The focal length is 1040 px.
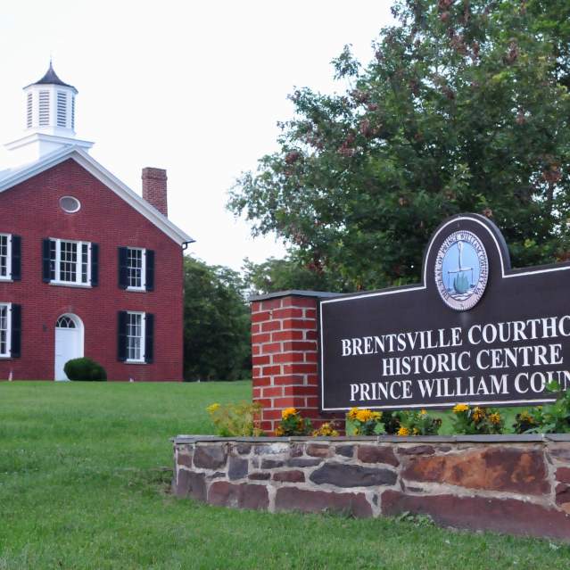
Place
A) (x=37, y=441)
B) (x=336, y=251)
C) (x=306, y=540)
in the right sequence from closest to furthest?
1. (x=306, y=540)
2. (x=37, y=441)
3. (x=336, y=251)

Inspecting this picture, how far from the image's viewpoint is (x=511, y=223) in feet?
57.1

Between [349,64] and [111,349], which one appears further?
[111,349]

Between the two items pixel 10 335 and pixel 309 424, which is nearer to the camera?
pixel 309 424

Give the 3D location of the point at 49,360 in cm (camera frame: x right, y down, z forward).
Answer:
(-725, 233, 3212)

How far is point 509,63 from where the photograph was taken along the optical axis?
17250 mm

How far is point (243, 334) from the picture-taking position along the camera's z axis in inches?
1930

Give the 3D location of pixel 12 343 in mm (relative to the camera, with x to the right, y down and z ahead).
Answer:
(-8174, 1763, 31266)

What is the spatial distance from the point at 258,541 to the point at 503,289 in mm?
2520

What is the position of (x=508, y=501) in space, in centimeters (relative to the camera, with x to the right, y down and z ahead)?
(143, 139, 669)

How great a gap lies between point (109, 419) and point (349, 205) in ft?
17.3

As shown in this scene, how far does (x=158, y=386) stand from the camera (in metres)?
26.8

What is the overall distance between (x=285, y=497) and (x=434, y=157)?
33.2ft

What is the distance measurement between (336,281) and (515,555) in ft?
71.4

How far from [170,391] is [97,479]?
15.2 meters

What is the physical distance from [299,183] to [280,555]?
1287 centimetres

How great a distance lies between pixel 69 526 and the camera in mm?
7246

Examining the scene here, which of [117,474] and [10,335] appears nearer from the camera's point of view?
[117,474]

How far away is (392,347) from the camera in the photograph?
835 cm

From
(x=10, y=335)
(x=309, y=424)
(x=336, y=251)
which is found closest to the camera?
(x=309, y=424)

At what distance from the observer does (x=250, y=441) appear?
8.62 meters

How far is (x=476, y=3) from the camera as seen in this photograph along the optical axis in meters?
19.8

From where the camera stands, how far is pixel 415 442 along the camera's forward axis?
738 cm
